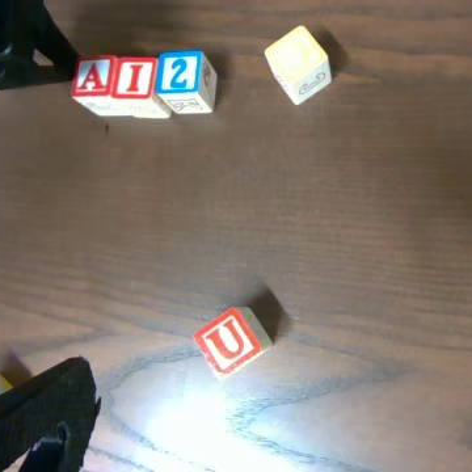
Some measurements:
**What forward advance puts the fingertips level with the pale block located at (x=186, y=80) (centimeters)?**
21.3 centimeters

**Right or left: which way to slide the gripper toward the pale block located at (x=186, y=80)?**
left

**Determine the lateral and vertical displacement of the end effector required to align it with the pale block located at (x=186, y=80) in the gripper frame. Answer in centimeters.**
7.0 centimeters left / 4.8 centimeters up

